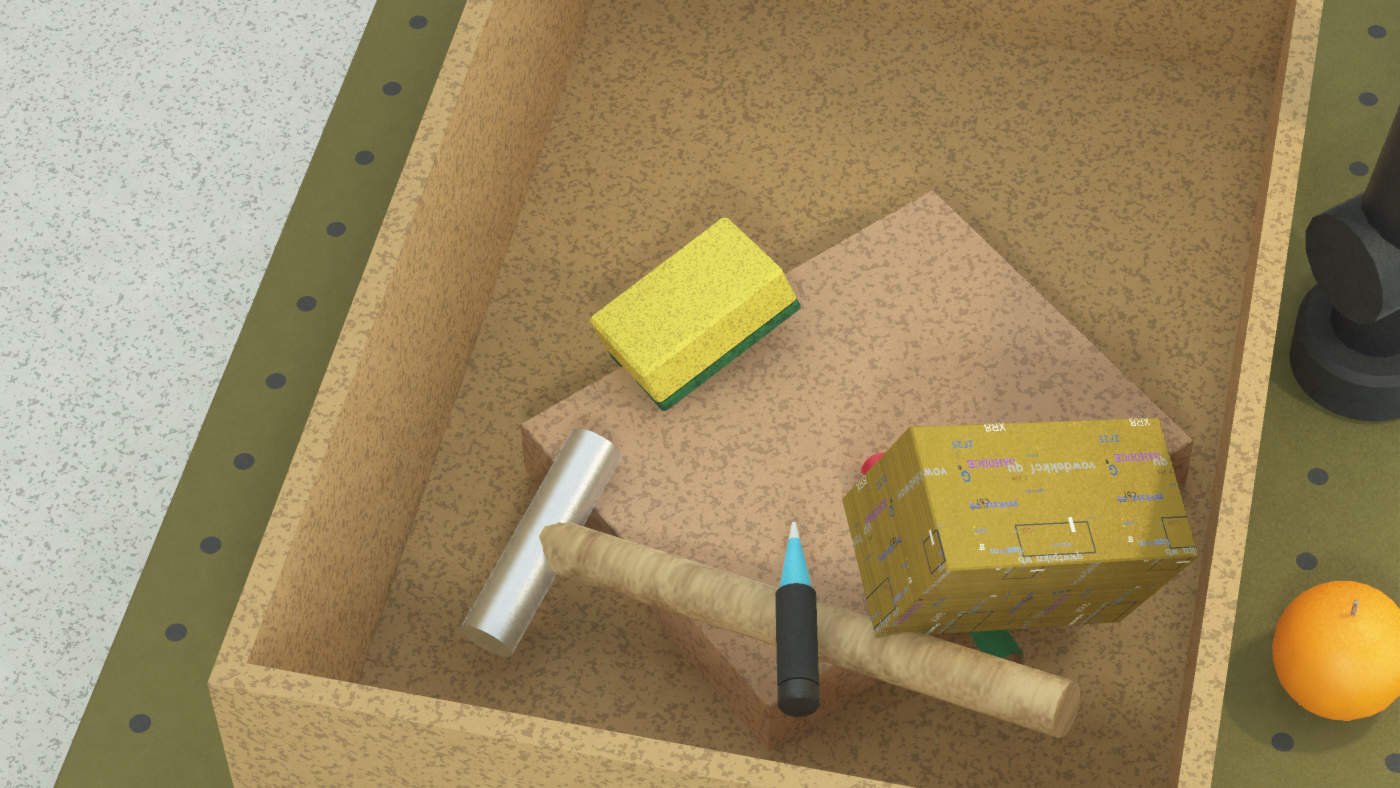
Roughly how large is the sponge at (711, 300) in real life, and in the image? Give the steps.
Real size: about 8.8 cm
Endpoints: (624, 367), (769, 257)
Apparent size = sqrt((769 - 624)^2 + (367 - 257)^2) = 182 px
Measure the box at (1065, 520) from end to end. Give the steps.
Real size: about 14.4 cm
Endpoints: (851, 535), (1185, 513)
Apparent size = sqrt((1185 - 851)^2 + (535 - 513)^2) = 335 px
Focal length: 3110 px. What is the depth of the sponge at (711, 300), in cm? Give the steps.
Depth = focal length * real size / apparent size = 3110 * 8.8 / 182 = 150.4 cm
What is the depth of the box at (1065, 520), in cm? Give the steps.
Depth = focal length * real size / apparent size = 3110 * 14.4 / 335 = 133.7 cm
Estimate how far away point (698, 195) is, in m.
1.635
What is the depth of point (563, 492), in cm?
144.6
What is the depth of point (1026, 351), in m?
1.518
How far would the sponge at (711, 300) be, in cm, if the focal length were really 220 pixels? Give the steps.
Depth = focal length * real size / apparent size = 220 * 8.8 / 182 = 10.6 cm
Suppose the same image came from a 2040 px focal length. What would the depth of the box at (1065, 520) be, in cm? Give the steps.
Depth = focal length * real size / apparent size = 2040 * 14.4 / 335 = 87.7 cm
